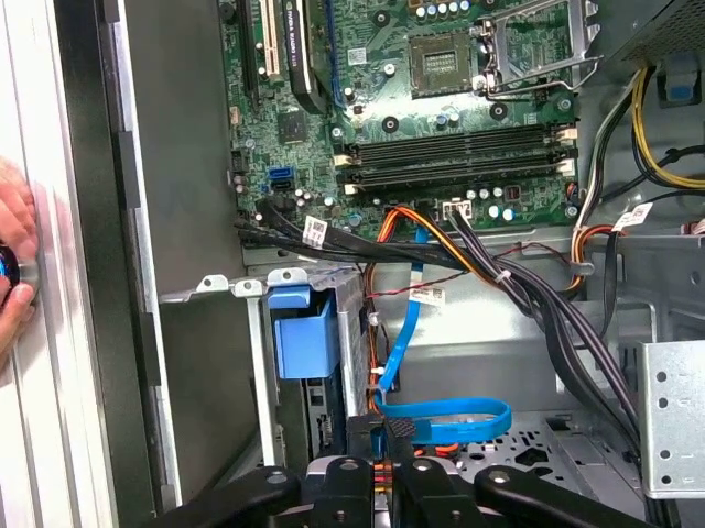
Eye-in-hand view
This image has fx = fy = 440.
the spot at (19, 150) compared to the spot at (357, 473), nearer ... the spot at (357, 473)
distance between the spot at (284, 474) and the spot at (19, 150) ... 41.5 cm
sensor-to-spot at (33, 140) distance ... 37.8 cm
estimated 3D distance, the spot at (616, 338) to the spot at (245, 266) ... 26.0 cm
distance camera to the spot at (616, 338) ... 25.6 cm
